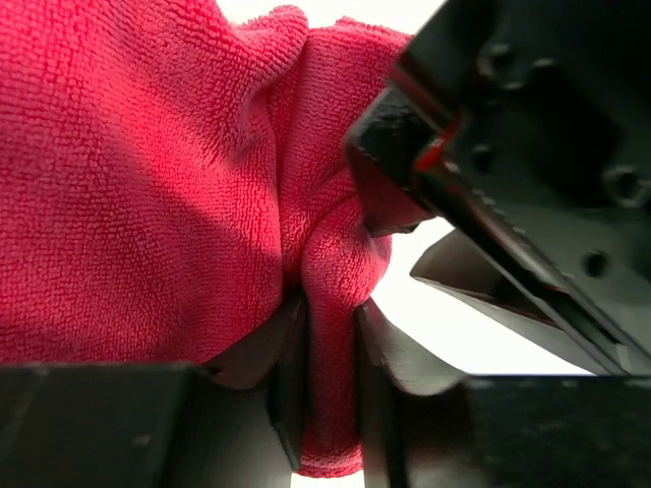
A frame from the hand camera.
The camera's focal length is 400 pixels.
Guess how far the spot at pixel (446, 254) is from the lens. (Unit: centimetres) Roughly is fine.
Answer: ~13 cm
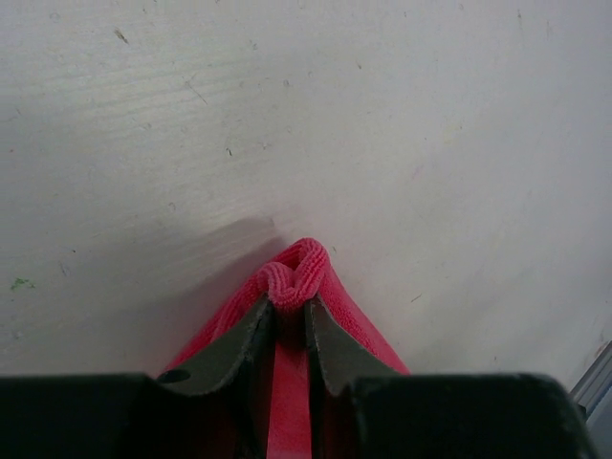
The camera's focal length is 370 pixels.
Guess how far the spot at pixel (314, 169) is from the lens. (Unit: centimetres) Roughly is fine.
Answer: ~18 cm
